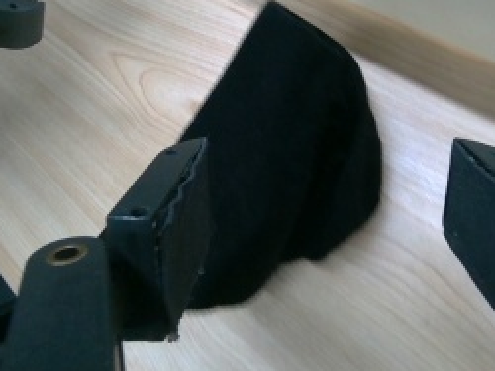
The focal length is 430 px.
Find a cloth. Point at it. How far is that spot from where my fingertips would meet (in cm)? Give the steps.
Where the fingertips would meet: pixel (326, 165), depth: about 11.2 cm
Cloth: pixel (299, 161), depth: about 18.0 cm
Forward = object depth - fingertip depth = 18.0 - 11.2 = 6.8 cm
Right of the fingertips: about -0.6 cm
Down from the fingertips: about 0.2 cm
Straight-line distance = sqrt(forward^2 + right^2 + down^2) = sqrt(6.8^2 + (-0.6)^2 + 0.2^2) = 6.8 cm
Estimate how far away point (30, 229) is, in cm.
22.5
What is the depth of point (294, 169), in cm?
17.9
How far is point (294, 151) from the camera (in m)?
0.181
